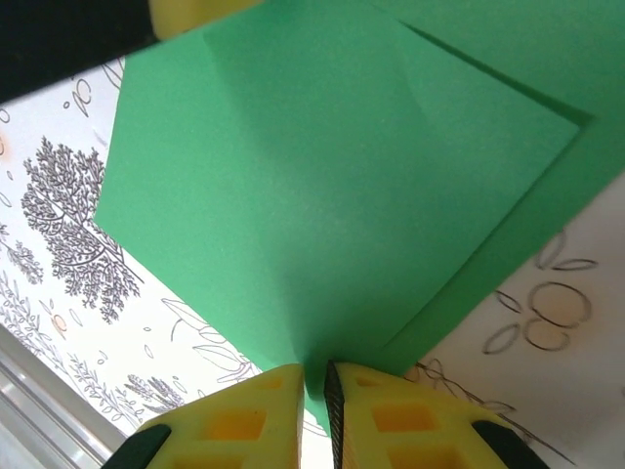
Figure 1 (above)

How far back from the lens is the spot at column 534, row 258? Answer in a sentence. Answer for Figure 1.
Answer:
The camera is separated from the spot at column 534, row 258 by 6.3 centimetres.
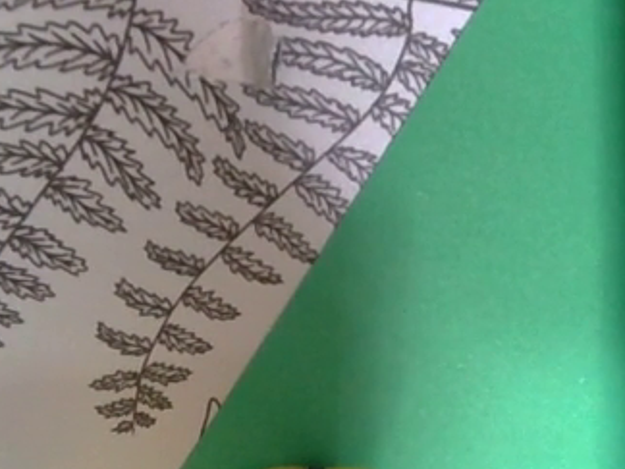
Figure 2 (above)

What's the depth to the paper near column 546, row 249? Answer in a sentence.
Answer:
The distance between the lens and the paper near column 546, row 249 is 8.5 centimetres.
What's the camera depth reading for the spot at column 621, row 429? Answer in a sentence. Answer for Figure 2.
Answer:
The scene depth at the spot at column 621, row 429 is 9.7 centimetres.
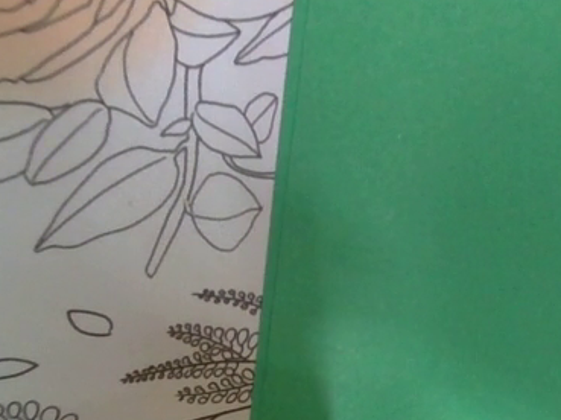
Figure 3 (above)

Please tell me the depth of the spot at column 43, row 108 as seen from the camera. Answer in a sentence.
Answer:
The depth of the spot at column 43, row 108 is 6.4 centimetres.
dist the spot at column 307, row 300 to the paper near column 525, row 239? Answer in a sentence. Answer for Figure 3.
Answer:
The segment joining the spot at column 307, row 300 and the paper near column 525, row 239 has a length of 3.7 centimetres.
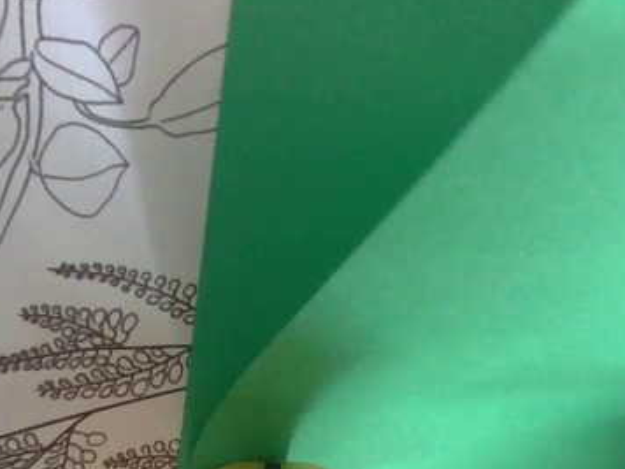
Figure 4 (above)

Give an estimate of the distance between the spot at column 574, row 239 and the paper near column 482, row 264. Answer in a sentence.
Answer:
distance from the spot at column 574, row 239 to the paper near column 482, row 264 is roughly 1.6 centimetres
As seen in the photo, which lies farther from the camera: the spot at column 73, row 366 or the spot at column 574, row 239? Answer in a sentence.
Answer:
Given the spot at column 73, row 366 and the spot at column 574, row 239, the farther one from the lens is the spot at column 574, row 239.
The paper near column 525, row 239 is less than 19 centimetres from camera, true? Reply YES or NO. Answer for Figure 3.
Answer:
YES
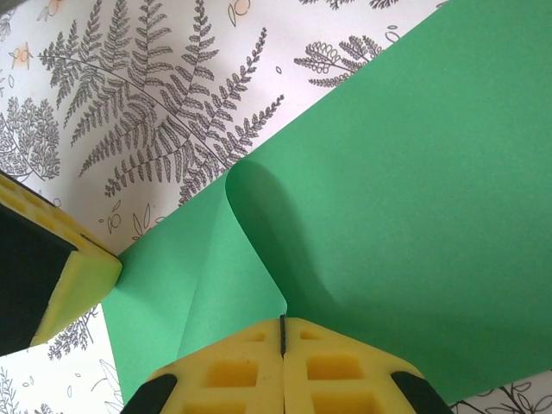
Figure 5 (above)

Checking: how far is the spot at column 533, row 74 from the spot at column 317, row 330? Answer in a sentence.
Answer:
As the crow flies, the spot at column 533, row 74 to the spot at column 317, row 330 is 8.7 centimetres.
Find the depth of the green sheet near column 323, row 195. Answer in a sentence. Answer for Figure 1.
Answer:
From the lens, the green sheet near column 323, row 195 is about 7.6 centimetres away.
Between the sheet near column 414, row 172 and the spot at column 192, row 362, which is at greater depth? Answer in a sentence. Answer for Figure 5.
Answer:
Of the sheet near column 414, row 172 and the spot at column 192, row 362, the more distant from the viewpoint is the sheet near column 414, row 172.
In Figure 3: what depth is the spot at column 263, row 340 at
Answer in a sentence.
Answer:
The estimated depth of the spot at column 263, row 340 from the camera is 8.1 centimetres.
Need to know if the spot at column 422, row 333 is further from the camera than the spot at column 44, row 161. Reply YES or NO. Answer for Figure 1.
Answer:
NO
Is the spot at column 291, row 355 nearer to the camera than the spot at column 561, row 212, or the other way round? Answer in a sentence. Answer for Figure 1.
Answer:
In the comparison between the spot at column 561, row 212 and the spot at column 291, row 355, the closer to the camera is the spot at column 561, row 212.
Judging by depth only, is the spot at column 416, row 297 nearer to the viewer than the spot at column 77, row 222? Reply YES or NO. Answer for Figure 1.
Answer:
YES
